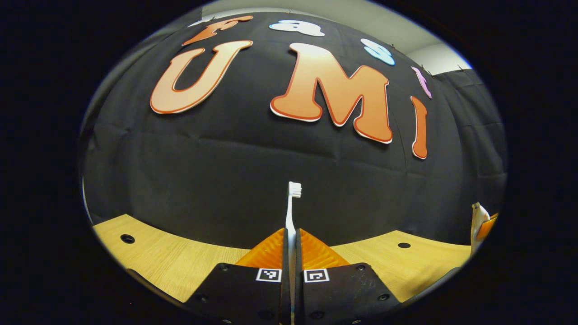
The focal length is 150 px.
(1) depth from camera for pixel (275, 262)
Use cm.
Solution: 7.2 cm.
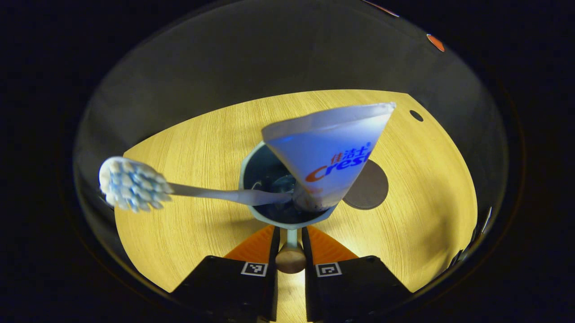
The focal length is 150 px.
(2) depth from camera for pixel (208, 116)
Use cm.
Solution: 30.4 cm.
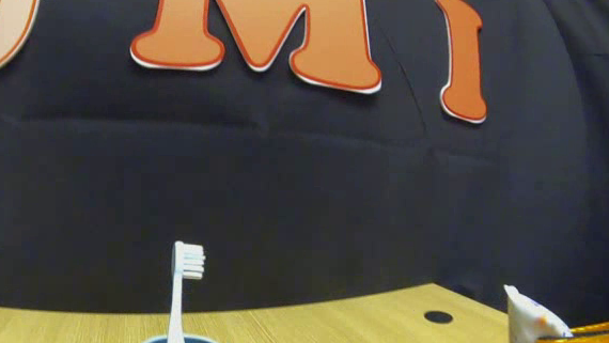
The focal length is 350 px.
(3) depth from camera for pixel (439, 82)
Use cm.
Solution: 62.5 cm.
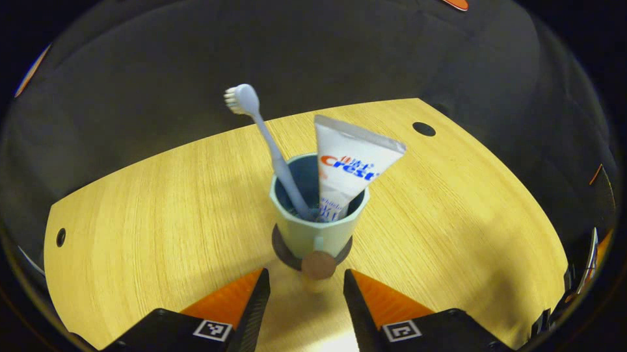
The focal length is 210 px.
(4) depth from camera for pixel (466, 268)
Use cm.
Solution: 23.1 cm.
